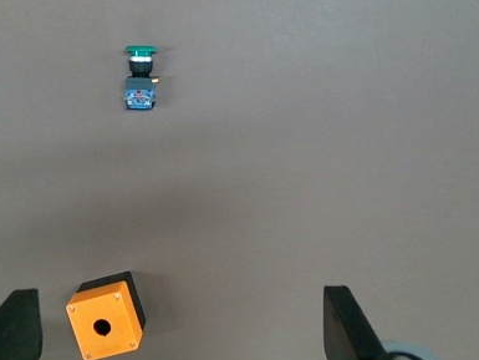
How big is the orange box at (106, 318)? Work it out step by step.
Real span ≈ 9.7 cm
Edges: (95, 281), (118, 354)
Apparent span = sqrt((118 - 95)^2 + (354 - 281)^2) = 77 px
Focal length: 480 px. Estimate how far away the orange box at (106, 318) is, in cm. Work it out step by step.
Depth = focal length * real span / apparent span = 480 * 9.7 / 77 = 60.5 cm
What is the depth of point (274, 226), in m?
0.638
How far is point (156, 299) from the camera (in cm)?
65.5
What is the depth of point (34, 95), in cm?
62.8
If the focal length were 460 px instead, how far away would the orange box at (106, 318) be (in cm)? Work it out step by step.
Depth = focal length * real span / apparent span = 460 * 9.7 / 77 = 57.9 cm
